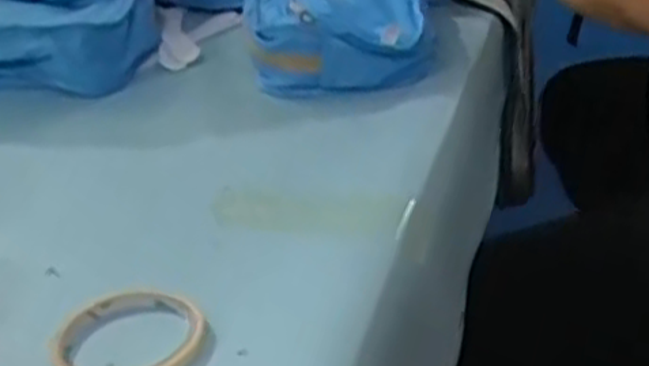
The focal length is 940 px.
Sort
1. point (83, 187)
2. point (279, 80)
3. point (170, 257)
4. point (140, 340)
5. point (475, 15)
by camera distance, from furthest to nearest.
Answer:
point (475, 15) → point (279, 80) → point (83, 187) → point (170, 257) → point (140, 340)

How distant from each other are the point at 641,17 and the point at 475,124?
171 mm

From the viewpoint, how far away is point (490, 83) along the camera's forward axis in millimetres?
905

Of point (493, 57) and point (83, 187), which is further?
point (493, 57)

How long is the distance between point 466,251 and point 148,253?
0.260 metres

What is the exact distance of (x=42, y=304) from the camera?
61.0 cm

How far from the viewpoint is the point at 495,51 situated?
0.922m

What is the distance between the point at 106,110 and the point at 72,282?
21.9 centimetres

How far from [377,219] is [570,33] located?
0.620 meters

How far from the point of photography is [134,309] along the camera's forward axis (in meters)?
0.587

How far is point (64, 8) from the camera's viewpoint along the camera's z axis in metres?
0.847

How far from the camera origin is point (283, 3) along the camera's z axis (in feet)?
2.734

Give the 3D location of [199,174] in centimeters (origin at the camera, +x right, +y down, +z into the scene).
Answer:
(-9.4, -0.6, 71.0)

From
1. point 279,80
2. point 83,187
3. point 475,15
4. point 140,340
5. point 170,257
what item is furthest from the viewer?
point 475,15

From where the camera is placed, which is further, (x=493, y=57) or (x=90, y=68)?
(x=493, y=57)

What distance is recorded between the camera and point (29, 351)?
571mm

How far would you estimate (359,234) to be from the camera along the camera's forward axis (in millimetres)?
634

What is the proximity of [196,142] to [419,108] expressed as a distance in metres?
0.184

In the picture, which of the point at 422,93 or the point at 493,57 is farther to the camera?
the point at 493,57

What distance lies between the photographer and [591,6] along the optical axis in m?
0.801

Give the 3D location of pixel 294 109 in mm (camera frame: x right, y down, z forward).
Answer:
(-25, -61, 774)

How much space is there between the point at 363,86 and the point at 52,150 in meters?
0.259

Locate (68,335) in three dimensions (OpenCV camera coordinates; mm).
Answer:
(-154, 92, 569)
